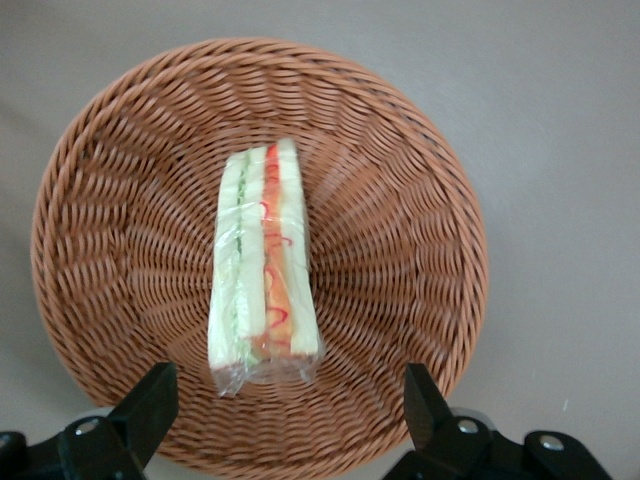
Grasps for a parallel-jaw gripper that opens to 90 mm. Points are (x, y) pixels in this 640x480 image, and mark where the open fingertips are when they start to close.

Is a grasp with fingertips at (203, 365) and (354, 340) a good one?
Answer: Yes

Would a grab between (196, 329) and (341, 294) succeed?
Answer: Yes

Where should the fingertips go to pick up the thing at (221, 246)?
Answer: [[184, 312], [345, 280]]

